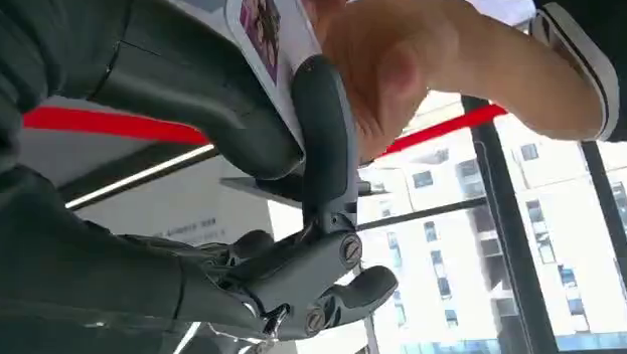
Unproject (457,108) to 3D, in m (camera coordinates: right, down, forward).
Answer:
(1.179, -0.565, 3.520)

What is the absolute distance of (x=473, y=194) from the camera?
11.409ft

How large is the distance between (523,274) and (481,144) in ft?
3.234

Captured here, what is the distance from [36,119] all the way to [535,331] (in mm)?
3236

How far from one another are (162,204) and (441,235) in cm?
238.0

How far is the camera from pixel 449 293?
3525mm

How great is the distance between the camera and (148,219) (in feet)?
12.629

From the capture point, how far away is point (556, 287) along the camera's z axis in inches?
118.15

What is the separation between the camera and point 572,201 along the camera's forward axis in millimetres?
2995

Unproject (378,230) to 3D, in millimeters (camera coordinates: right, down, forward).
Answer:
(581, 475, 3862)

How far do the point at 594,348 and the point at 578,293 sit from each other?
14.09 inches

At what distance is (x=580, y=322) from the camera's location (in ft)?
9.556

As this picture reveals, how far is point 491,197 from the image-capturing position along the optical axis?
3204mm

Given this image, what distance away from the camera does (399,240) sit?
376.7 centimetres

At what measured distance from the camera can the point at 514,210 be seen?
10.287 feet

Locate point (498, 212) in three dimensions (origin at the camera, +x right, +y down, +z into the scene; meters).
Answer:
(1.357, 0.261, 3.161)

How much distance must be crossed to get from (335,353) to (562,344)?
5.208 ft
